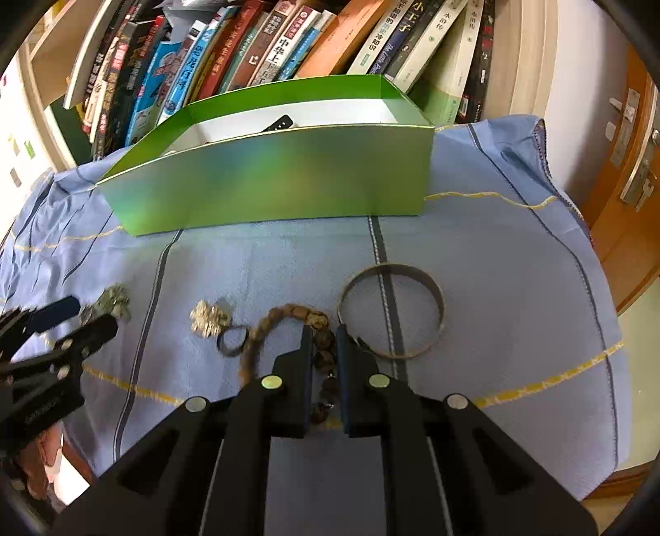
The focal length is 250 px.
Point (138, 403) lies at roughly 11 cm from the camera.
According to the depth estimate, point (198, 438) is 5 cm from the camera.
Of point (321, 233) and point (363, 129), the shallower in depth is point (363, 129).
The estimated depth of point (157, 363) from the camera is 13 cm.
